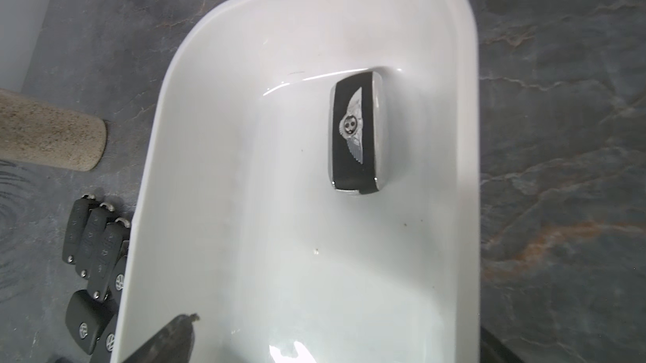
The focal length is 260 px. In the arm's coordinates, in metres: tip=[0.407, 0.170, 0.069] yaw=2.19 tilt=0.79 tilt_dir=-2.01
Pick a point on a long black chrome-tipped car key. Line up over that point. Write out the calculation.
Long black chrome-tipped car key: pixel (83, 205)
Where the gripper would land: (370, 290)
Gap right in the image ≈ -0.304 m
Gap up in the image ≈ 0.052 m
Image right, in the arm's axes = (cos(yaw), sin(yaw)) = (cos(2.19), sin(2.19)) = (-0.580, 0.814)
Image up, in the arm's axes = (-sin(yaw), cos(yaw)) = (-0.814, -0.580)
Move = gap right × image right + gap up × image up = -0.304 × (-0.580, 0.814) + 0.052 × (-0.814, -0.580) = (0.134, -0.278) m
New position = tip + move = (0.407, 0.170) + (0.134, -0.278) = (0.541, -0.108) m
Distance to move = √(0.134² + (-0.278)²) = 0.309 m
Lined up to begin with (within 0.02 m)? 0.309 ≥ 0.02, so no
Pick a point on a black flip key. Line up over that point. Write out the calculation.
Black flip key: pixel (88, 316)
Where the gripper would land: (370, 290)
Gap right in the image ≈ -0.258 m
Gap up in the image ≈ -0.043 m
Image right, in the arm's axes = (cos(yaw), sin(yaw)) = (cos(2.19), sin(2.19)) = (-0.580, 0.814)
Image up, in the arm's axes = (-sin(yaw), cos(yaw)) = (-0.814, -0.580)
Move = gap right × image right + gap up × image up = -0.258 × (-0.580, 0.814) + (-0.043) × (-0.814, -0.580) = (0.185, -0.185) m
New position = tip + move = (0.407, 0.170) + (0.185, -0.185) = (0.592, -0.015) m
Distance to move = √(0.185² + (-0.185)²) = 0.262 m
Lined up to begin with (within 0.02 m)? 0.262 ≥ 0.02, so no
